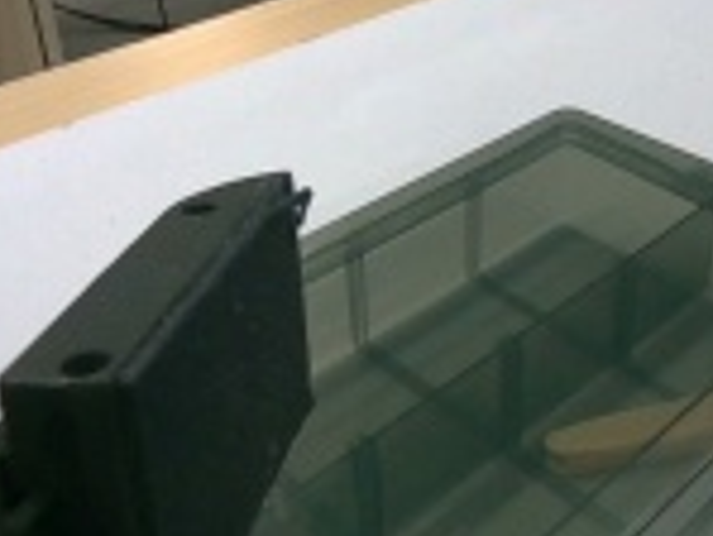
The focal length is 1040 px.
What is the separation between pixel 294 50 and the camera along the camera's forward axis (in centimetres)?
50.6

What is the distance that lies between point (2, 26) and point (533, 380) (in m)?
1.689

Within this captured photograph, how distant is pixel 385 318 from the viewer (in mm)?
331

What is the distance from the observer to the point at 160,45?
0.567 m

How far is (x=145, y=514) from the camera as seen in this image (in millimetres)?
73

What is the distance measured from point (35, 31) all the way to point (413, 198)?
5.098 feet

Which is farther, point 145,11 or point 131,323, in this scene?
point 145,11

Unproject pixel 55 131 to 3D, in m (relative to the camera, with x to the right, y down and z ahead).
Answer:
(-0.119, -0.057, 0.452)

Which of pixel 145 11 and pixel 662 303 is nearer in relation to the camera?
pixel 662 303

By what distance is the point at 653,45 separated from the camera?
49.7 centimetres

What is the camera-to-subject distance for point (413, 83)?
0.473 metres

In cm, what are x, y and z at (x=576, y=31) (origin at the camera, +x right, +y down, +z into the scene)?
(11.2, -12.0, 51.1)

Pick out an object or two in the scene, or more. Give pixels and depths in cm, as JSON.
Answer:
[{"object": "box", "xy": [514, 284], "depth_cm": 34.7}]

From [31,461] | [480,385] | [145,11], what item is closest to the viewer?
[31,461]

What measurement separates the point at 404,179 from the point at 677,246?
13.3 cm

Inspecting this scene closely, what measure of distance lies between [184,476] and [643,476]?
0.159 m

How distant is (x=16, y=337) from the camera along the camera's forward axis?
34.7 cm

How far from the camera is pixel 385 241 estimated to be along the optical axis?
1.042 feet
